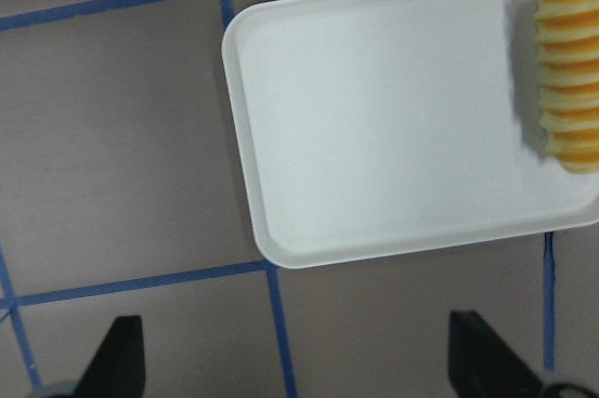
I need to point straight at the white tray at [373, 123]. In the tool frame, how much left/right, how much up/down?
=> 8.3 centimetres right; 4.6 centimetres up.
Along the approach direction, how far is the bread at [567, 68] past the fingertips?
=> ~21.4 centimetres.
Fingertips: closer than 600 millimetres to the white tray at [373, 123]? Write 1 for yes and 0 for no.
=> 1
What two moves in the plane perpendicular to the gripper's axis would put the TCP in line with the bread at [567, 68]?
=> 21.2 centimetres right; 8.9 centimetres up.
